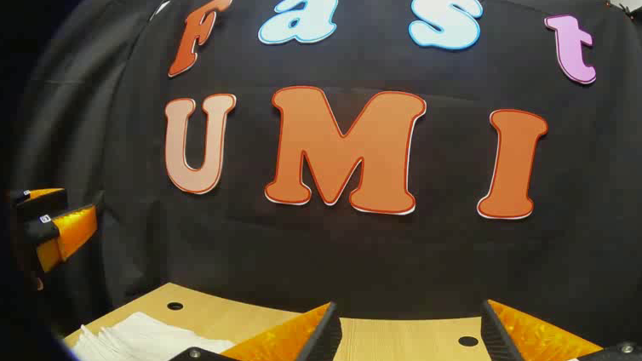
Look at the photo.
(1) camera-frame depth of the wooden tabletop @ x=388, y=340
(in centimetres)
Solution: Maybe 56.6cm.
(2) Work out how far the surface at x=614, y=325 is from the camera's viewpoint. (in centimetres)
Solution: The surface at x=614, y=325 sits about 31.7cm away.
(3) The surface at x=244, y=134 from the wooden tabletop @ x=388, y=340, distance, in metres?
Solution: I'd say 0.662m.
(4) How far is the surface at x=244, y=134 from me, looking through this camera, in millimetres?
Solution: That's 615mm.
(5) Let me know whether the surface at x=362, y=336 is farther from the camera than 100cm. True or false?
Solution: False
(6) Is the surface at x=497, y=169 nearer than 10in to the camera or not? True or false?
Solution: False
